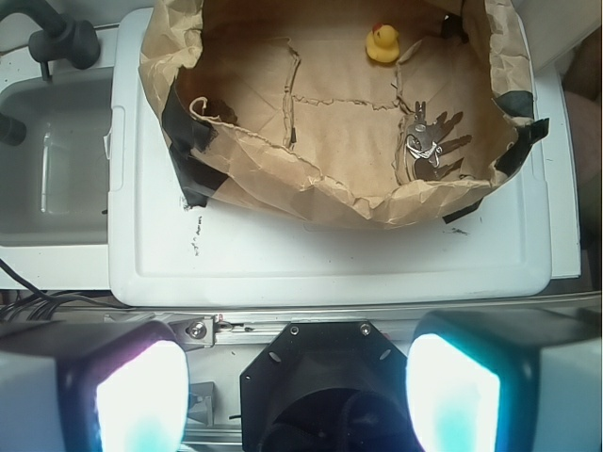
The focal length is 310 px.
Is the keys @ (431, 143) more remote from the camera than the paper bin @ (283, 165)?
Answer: Yes
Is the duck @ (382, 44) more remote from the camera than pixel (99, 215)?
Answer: No
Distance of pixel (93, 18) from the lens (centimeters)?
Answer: The camera is 30.5 cm from pixel (93, 18).
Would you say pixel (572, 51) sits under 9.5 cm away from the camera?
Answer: No
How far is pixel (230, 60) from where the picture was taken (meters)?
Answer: The depth is 0.292 m.
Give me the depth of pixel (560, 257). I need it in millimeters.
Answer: It's roughly 278 mm from the lens.
